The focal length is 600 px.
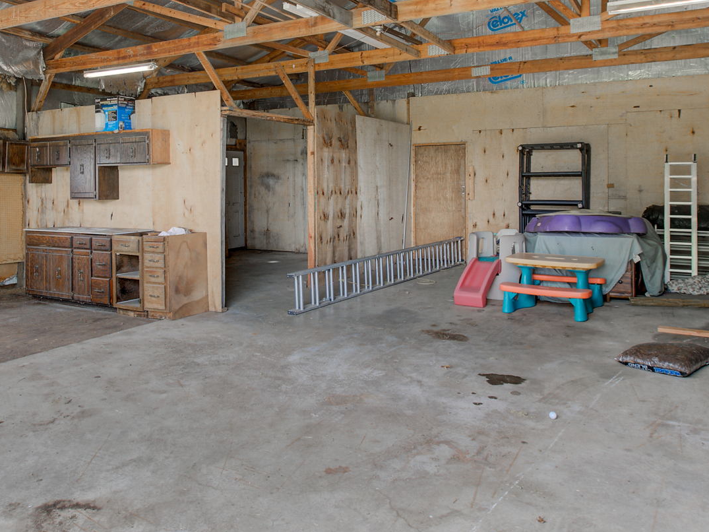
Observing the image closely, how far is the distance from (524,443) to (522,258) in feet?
13.0

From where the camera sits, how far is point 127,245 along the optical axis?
737 cm

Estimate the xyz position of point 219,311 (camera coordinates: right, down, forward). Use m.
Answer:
(-1.69, 0.54, 7.48)

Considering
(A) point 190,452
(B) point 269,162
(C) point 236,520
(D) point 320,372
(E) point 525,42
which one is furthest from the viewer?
(B) point 269,162

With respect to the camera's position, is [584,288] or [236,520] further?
[584,288]

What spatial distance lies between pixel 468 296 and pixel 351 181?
322 centimetres

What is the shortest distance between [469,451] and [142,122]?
6.24 m

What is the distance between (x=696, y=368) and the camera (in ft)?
17.4

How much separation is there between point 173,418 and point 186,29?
22.7ft

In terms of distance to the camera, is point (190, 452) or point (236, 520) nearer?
point (236, 520)

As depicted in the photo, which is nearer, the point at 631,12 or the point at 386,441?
the point at 386,441

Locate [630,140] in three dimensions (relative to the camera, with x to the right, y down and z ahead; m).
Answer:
(4.60, -2.15, 10.31)

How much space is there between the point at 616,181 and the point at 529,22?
316 cm

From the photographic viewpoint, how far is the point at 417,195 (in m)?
12.4

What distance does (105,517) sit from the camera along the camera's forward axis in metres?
2.99

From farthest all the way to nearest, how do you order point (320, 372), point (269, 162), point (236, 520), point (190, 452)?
point (269, 162) > point (320, 372) > point (190, 452) > point (236, 520)

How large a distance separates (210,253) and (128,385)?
2938mm

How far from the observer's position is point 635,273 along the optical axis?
8.14m

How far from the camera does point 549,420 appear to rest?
14.0ft

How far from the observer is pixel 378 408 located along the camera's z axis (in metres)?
4.39

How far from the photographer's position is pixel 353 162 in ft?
32.8

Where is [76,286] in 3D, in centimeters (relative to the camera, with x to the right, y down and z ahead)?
(-371, 25, 787)

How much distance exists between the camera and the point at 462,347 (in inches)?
234
